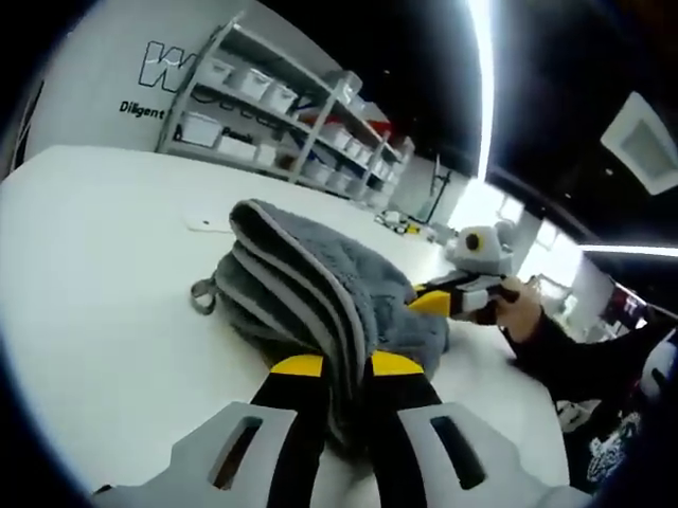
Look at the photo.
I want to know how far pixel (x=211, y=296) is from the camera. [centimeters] Pixel (x=211, y=296) sits about 16.2 centimeters away.
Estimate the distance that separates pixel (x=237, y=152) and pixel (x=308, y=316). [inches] Just about 105.2 inches.
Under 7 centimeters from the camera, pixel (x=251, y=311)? Nope.
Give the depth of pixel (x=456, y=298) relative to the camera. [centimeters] I'd estimate 21.4 centimeters.
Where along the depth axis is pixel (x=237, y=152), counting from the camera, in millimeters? Depth: 2190 millimeters.
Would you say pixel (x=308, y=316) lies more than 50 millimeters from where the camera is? Yep.
